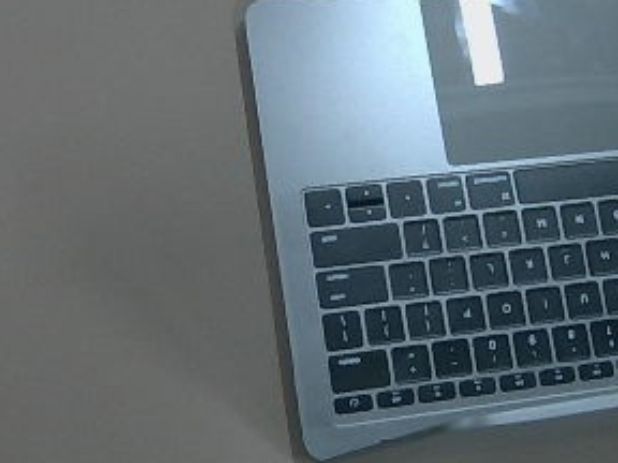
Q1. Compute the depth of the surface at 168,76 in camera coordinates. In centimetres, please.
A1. 45.8

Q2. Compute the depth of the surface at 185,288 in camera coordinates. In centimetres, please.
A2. 43.7

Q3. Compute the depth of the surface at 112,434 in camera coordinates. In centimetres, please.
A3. 41.8

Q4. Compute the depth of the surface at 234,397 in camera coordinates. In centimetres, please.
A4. 43.0

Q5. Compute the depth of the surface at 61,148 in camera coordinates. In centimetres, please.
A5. 44.2

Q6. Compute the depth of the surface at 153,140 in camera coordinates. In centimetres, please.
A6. 45.0

